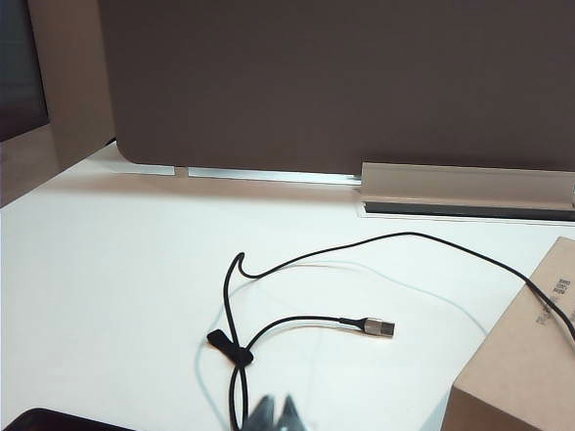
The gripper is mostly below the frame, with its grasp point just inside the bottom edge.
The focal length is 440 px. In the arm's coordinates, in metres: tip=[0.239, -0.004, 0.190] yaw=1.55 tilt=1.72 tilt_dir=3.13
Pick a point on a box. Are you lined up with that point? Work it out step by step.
Box: at (533, 376)
Going straight down, the gripper lands: below the image
Gap right in the image ≈ 0.141 m
Gap up in the image ≈ 0.150 m
Image right, in the arm's axes = (cos(yaw), sin(yaw)) = (cos(1.55), sin(1.55)) = (0.021, 1.000)
Image up, in the arm's axes = (-sin(yaw), cos(yaw)) = (-1.000, 0.021)
Move = gap right × image right + gap up × image up = 0.141 × (0.021, 1.000) + 0.150 × (-1.000, 0.021) = (-0.147, 0.144) m
Goal = tip + move = (0.239, -0.004) + (-0.147, 0.144) = (0.092, 0.140) m
Distance to move = √((-0.147)² + 0.144²) = 0.206 m
Lined up (within 0.02 m)? 0.206 ≥ 0.02, so no
